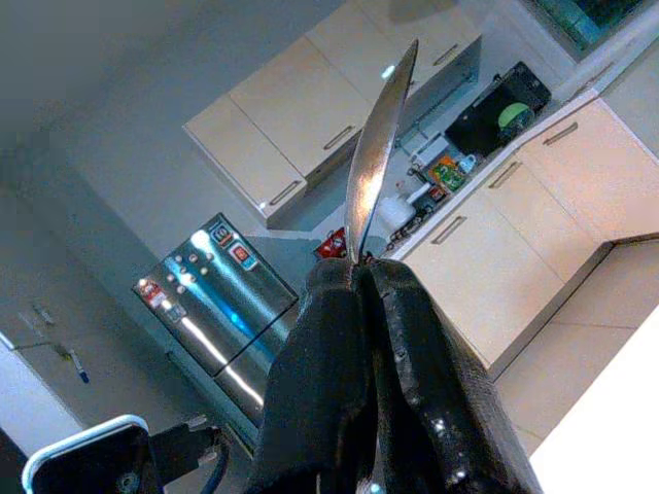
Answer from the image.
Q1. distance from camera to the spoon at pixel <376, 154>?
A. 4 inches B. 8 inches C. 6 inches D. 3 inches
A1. A. 4 inches

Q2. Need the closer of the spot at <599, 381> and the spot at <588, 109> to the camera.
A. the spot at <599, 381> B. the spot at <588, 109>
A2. A. the spot at <599, 381>

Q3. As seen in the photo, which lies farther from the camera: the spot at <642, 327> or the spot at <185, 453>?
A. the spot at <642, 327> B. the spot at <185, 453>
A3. A. the spot at <642, 327>

